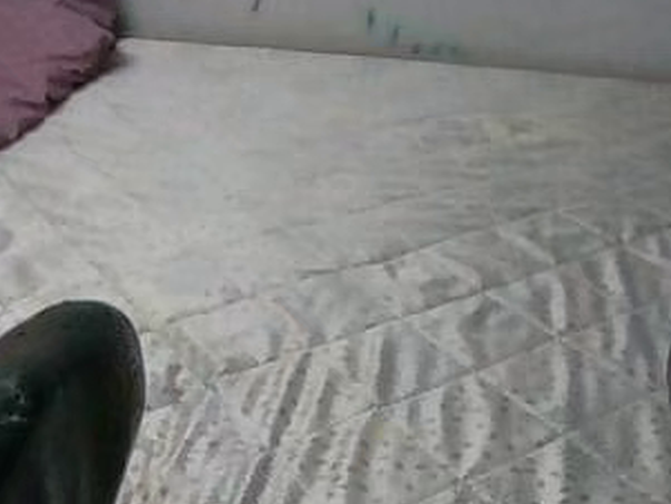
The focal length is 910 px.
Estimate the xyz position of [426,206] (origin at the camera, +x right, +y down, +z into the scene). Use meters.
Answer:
(0.099, -0.049, 0.980)

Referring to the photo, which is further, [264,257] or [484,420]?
[264,257]

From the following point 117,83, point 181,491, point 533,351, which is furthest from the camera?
point 117,83

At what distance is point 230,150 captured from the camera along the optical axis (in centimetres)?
110.4

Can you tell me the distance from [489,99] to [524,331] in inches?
22.32

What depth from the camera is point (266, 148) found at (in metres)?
1.112

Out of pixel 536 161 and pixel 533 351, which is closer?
pixel 533 351

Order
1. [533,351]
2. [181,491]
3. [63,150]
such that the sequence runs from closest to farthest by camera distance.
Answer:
[181,491] < [533,351] < [63,150]

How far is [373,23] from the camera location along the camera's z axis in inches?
55.99

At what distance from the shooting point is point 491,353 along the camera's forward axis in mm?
750

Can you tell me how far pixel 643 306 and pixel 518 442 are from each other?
23.5 cm

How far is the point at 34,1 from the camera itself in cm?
134.8

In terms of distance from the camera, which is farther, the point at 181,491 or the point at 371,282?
the point at 371,282

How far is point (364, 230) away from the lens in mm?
933

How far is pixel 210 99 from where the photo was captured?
4.109 ft

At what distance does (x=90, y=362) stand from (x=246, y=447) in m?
0.578

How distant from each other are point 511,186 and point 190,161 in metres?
0.374

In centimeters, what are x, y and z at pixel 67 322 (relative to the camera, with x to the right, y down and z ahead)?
(-2.7, 0.7, 9.2)

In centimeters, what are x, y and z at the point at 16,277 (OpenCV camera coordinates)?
(-29.7, 2.4, 85.0)

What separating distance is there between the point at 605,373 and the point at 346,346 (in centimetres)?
21.3

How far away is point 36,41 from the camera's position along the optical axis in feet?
4.234

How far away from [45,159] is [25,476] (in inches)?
41.95

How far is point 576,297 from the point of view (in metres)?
0.827
